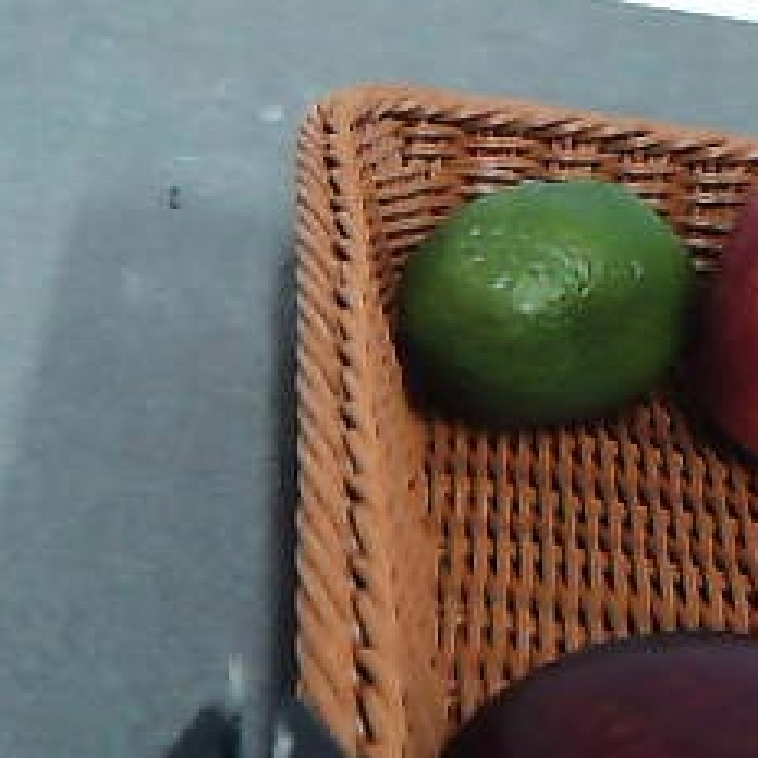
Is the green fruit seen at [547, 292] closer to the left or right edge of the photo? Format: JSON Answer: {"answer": "right"}
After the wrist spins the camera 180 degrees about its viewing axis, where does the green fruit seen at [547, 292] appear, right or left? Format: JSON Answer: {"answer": "left"}
